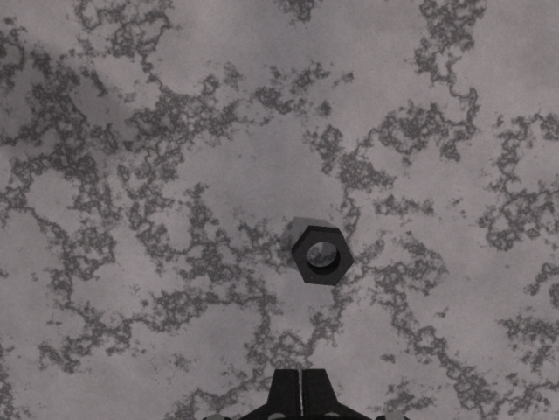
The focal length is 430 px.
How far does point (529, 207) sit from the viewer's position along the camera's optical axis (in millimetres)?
322

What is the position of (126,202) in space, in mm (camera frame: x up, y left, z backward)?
(5, 113, -320)

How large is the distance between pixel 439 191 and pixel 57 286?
297 millimetres

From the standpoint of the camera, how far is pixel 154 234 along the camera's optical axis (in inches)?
12.76

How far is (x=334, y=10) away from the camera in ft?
0.981

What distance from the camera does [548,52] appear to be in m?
0.304

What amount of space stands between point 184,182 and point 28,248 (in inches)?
5.09

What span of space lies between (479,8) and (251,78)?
165 millimetres

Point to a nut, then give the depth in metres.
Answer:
(328, 270), 0.316 metres

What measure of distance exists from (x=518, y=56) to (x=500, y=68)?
15mm

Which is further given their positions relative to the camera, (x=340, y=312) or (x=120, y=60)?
(x=340, y=312)

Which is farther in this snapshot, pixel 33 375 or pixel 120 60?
pixel 33 375

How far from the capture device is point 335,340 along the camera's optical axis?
0.339 metres

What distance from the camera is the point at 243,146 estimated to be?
0.314 m

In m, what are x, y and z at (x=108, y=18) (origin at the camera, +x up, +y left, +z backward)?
(0.132, 0.118, -0.299)

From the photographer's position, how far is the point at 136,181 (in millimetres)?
318

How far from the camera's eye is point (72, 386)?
34.4cm
